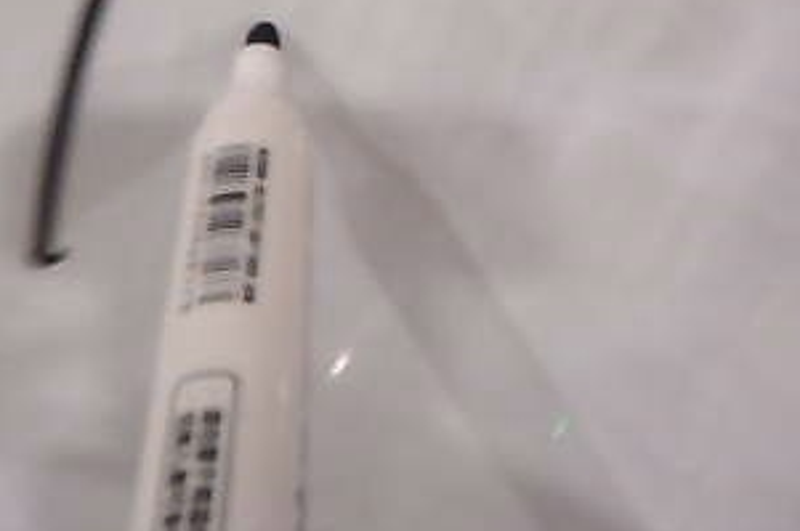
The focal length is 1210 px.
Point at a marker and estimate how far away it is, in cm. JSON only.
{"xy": [219, 508], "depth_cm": 10.0}
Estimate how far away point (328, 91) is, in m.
0.169
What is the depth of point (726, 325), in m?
0.170
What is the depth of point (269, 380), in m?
0.112
